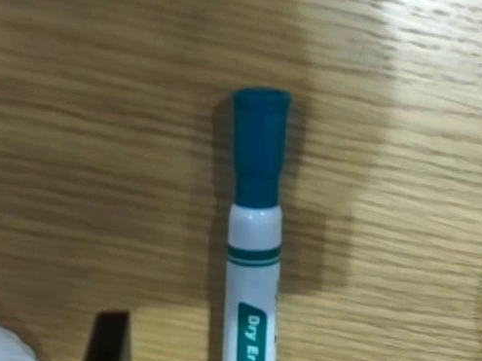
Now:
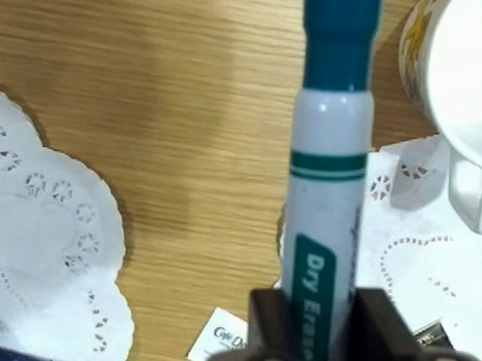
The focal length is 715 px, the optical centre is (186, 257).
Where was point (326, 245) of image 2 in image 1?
moved
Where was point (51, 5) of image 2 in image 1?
[73, 185]
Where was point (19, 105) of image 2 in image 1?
[15, 332]
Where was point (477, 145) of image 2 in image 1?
out of view
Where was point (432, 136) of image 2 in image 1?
out of view
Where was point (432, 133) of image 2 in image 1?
out of view
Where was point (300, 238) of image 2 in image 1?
moved
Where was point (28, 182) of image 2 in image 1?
out of view
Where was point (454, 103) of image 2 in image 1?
out of view
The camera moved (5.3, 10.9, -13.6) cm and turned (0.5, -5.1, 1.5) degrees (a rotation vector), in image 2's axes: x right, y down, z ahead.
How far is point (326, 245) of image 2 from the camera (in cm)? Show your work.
Same point in image 1: it moved, so can't triangulate
Depth by eye ≈ 15.6 cm
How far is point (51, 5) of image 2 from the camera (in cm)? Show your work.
Same point in image 1: (73, 185)
Lens distortion: small
Corrected for the turn = (73, 185) rotated by (-0.5, 5.1, -1.5) degrees = (136, 194)
Disparity in y = 194 − 5 = 189 px
Pixels from centre = 194 − 257 = -63 px
Depth = (focal length × move down − pixels from centre × move ahead) ÷ disparity = (715 × 10.9 − (-63) × (-13.6)) ÷ 189 = (7793.5 − 856.8) ÷ 189 = 6936.7 ÷ 189 = 36.7 cm
